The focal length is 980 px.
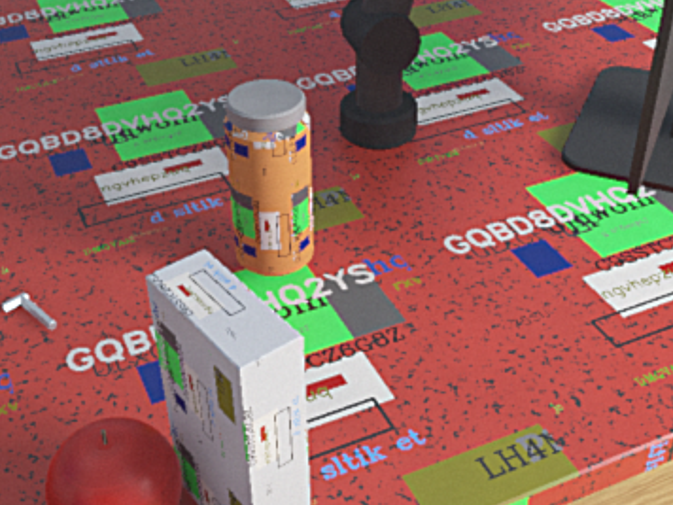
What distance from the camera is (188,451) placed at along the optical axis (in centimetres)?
59.4

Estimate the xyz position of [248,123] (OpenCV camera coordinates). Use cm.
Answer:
(-6.4, -9.4, 71.0)

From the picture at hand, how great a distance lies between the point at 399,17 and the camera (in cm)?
87.4

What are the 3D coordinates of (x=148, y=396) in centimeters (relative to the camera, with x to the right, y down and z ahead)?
(-13.4, 10.2, 69.6)

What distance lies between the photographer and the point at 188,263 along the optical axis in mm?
538

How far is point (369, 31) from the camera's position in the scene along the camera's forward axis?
34.37 inches

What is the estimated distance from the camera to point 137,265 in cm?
81.4

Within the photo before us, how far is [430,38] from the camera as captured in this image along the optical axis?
1148 millimetres

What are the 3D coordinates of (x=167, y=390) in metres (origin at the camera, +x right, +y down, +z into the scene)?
(-0.100, 0.082, 0.580)

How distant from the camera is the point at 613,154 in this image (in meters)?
0.92

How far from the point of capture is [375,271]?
2.639ft

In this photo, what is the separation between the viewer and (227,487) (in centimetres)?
55.9
